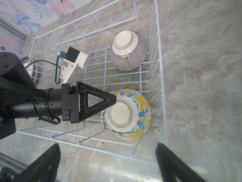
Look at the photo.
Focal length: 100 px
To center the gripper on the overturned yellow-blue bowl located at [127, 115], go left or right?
right

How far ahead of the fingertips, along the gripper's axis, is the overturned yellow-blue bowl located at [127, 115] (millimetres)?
108 millimetres

